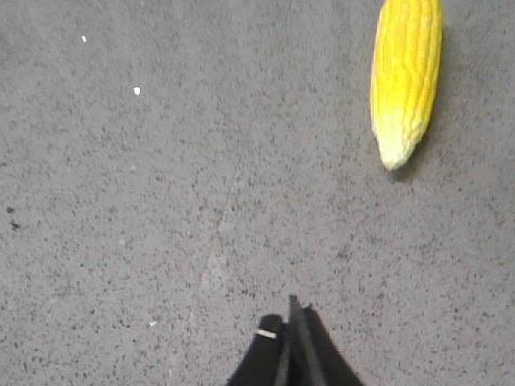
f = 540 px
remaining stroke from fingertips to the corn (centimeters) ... 32
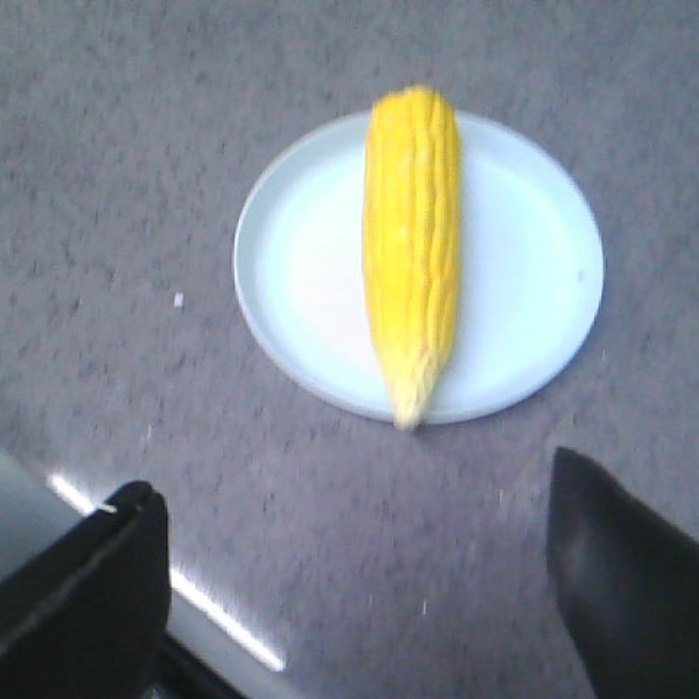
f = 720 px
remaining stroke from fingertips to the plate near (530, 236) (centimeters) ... 28
